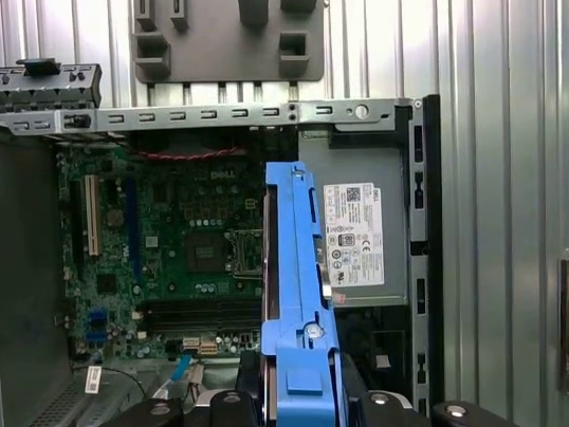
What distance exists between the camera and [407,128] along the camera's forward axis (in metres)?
0.304

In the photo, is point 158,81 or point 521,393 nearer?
point 158,81

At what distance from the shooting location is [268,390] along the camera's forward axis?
0.119 meters

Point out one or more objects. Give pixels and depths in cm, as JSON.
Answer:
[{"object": "power supply", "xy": [360, 236], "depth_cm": 31.6}]

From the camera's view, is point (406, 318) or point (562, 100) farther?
point (562, 100)

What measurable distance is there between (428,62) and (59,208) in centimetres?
43.6

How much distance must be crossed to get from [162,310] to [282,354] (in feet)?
1.166

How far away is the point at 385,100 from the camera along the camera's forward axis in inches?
11.68

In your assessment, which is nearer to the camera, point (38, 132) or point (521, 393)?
point (38, 132)

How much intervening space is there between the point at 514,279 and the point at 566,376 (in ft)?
0.413

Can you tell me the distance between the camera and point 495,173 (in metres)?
0.480

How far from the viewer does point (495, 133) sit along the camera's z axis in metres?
0.478

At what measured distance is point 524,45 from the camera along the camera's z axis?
474mm

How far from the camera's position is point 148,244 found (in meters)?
0.445

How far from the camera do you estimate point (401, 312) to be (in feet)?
1.067

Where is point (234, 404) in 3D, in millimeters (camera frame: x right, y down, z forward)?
(-13, 49, 107)

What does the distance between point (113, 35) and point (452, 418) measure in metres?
0.488

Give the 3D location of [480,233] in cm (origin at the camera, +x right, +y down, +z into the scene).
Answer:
(22.4, 2.2, 48.4)
